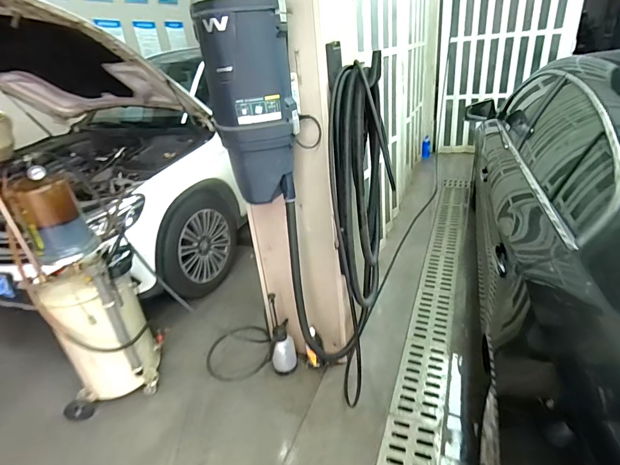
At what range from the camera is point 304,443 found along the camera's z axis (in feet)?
5.335

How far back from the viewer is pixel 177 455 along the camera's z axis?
165.1 cm

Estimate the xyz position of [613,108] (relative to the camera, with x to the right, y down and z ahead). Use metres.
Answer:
(1.009, -0.413, 1.123)

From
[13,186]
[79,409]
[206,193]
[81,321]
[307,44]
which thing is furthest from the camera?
[206,193]

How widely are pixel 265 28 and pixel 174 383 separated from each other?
1820 millimetres

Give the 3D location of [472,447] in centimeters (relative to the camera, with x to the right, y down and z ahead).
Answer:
(73.5, 96.9, 157.0)

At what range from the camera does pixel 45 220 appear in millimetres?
1520

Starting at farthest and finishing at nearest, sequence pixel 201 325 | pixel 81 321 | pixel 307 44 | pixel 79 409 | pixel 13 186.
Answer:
pixel 201 325 → pixel 79 409 → pixel 81 321 → pixel 13 186 → pixel 307 44

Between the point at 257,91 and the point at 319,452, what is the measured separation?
4.900 ft

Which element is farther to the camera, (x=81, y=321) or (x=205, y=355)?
(x=205, y=355)

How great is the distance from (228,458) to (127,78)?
2321 mm

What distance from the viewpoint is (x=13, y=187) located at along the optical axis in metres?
1.460

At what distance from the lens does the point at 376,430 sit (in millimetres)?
1652

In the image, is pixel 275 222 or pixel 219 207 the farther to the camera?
pixel 219 207

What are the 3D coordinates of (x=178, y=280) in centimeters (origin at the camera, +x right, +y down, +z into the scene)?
(-86.5, 31.8, 242.4)

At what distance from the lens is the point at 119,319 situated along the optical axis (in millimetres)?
1725

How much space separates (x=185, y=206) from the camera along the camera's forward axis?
240.2cm

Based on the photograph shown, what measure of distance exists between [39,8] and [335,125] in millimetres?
1590

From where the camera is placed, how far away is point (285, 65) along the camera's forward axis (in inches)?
46.68

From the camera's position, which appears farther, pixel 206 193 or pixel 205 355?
pixel 206 193

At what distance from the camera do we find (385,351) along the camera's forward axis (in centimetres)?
243.8

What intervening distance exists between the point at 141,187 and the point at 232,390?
4.234 ft

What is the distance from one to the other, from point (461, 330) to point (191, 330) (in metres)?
1.664
